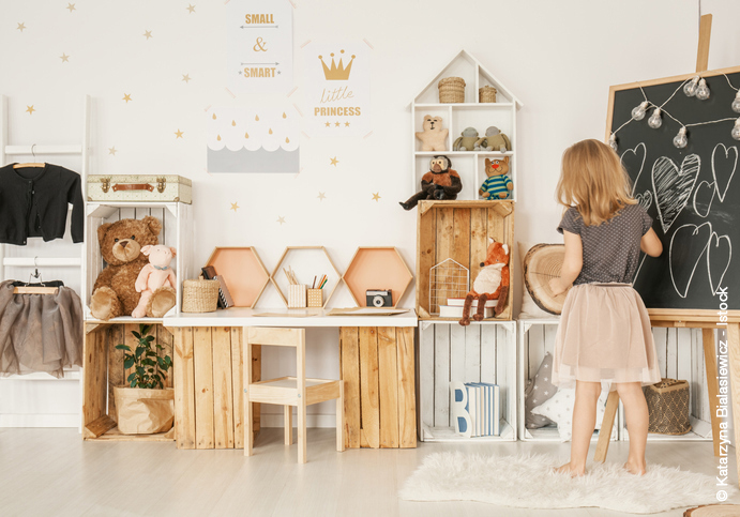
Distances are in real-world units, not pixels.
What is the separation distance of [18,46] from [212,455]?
2412mm

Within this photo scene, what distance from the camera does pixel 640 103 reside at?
2.43 m

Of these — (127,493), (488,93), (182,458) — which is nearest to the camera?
(127,493)

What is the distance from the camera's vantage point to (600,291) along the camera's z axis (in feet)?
6.91

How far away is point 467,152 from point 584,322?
1.18 meters

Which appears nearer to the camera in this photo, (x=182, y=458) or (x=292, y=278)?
(x=182, y=458)

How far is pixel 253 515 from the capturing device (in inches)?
73.5

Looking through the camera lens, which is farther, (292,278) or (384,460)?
(292,278)

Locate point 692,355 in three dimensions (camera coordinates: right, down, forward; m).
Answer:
(1.67, 0.50, 2.92)

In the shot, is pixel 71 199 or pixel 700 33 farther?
pixel 71 199

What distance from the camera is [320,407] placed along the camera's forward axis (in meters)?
2.99

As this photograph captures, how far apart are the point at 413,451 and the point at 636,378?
40.4 inches

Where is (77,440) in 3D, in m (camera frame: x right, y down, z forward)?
(-1.43, 0.89, 2.76)

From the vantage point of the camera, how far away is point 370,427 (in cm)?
261

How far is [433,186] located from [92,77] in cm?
193

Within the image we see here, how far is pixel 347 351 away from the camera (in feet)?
8.63

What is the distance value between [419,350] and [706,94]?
5.62ft

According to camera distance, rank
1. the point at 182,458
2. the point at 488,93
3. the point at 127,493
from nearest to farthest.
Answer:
the point at 127,493, the point at 182,458, the point at 488,93

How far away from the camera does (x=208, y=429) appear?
103 inches

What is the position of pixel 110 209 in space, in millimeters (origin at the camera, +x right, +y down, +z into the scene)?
(-1387, -264, 3020)

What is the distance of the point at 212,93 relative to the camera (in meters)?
3.04

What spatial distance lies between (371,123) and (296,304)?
1042 millimetres

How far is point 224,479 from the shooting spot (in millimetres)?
2215
